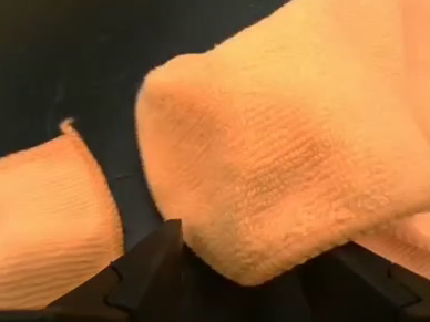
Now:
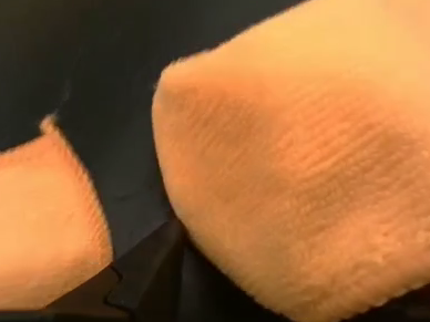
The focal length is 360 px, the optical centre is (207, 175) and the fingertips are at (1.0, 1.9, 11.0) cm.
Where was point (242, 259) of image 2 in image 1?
[202, 232]
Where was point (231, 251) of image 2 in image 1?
[194, 227]
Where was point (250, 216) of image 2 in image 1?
[210, 198]
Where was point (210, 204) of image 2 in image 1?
[180, 187]
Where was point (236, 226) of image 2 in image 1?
[199, 205]
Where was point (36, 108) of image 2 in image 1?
[34, 109]
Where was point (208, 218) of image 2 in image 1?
[179, 199]
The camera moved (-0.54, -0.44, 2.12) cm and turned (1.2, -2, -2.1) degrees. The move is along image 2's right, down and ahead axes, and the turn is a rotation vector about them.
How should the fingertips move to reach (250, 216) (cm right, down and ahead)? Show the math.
In image 1: (210, 198)
Lens distortion: small
Corrected for the turn = (210, 198) rotated by (-1.2, 2, 2.1) degrees = (222, 206)
Parallax in x = 222 − 250 = -28 px
Pixels from centre = 222 − 207 = 15 px
Depth = (focal length × move right − pixels from centre × move ahead) / parallax = (360 × (-0.54) − 15 × 2.12) / (-28) = (-194.4 − 31.8) / (-28) = -226.2 / (-28) = 8.1 cm
Right of the camera = (x − centre x) × depth / focal length = (250 − 207) × 8.1 / 360 = 1.0 cm
Down from the camera = (y − centre y) × depth / focal length = (216 − 175) × 8.1 / 360 = 0.9 cm
From the fingertips = (right, down, depth) − fingertips = (1.0, 0.9, 8.1) − (1.0, 1.9, 11.0) = (0.0, -1.0, -2.9) cm
Would the fingertips close on that exact spot? no
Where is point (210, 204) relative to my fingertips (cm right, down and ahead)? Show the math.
In image 1: (180, 187)
Lens distortion: small
Corrected for the turn = (180, 187) rotated by (-1.2, 2, 2.1) degrees = (192, 194)
Parallax in x = 192 − 210 = -18 px
Pixels from centre = 192 − 207 = -15 px
Depth = (focal length × move right − pixels from centre × move ahead) / parallax = (360 × (-0.54) − (-15) × 2.12) / (-18) = (-194.4 − (-31.8)) / (-18) = -162.6 / (-18) = 9.0 cm
Right of the camera = (x − centre x) × depth / focal length = (210 − 207) × 9.0 / 360 = 0.1 cm
Down from the camera = (y − centre y) × depth / focal length = (204 − 175) × 9.0 / 360 = 0.7 cm
From the fingertips = (right, down, depth) − fingertips = (0.1, 0.7, 9.0) − (1.0, 1.9, 11.0) = (-0.9, -1.2, -2.0) cm
Would the fingertips close on that exact spot? maybe
